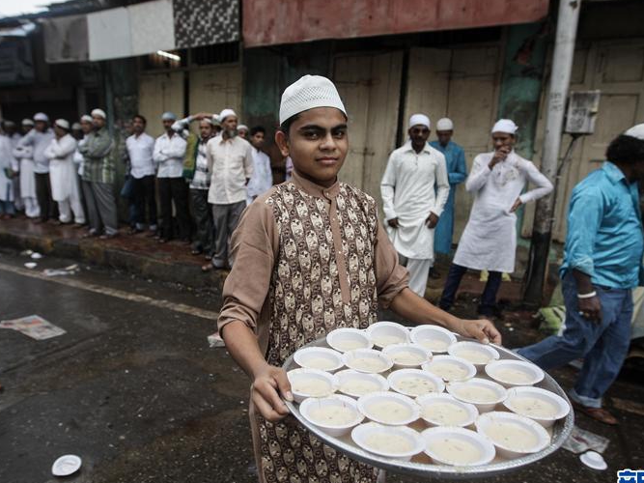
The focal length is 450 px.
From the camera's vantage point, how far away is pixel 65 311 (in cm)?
505

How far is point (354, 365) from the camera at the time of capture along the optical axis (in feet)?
5.23

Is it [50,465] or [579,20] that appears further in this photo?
[579,20]

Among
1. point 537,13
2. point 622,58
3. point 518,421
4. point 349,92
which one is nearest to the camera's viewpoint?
point 518,421

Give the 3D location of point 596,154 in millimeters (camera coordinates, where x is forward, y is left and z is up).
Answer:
(6029, -3624, 1147)

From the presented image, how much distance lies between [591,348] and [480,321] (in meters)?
1.87

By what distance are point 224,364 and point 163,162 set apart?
4773 millimetres

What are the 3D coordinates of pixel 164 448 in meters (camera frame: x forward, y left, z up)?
(2.77, 0.99, -1.30)

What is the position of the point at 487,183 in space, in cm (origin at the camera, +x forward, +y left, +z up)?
(490, -178, 62)

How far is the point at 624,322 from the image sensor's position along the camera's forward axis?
307cm

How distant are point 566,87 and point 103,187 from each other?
7092 millimetres

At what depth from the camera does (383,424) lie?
1.33 metres

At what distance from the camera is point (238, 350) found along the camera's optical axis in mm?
1325

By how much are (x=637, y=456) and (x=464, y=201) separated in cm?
437

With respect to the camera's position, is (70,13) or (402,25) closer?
(402,25)

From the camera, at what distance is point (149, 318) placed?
4914 millimetres

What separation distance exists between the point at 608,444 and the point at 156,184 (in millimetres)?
7279

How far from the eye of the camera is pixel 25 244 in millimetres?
7981

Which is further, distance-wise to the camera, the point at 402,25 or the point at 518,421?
the point at 402,25

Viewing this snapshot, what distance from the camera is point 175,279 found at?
632 cm

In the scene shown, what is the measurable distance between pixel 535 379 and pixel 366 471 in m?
0.73

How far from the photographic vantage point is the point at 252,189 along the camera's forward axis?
699cm

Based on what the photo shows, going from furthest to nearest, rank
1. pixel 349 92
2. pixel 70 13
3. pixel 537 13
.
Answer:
pixel 70 13
pixel 349 92
pixel 537 13
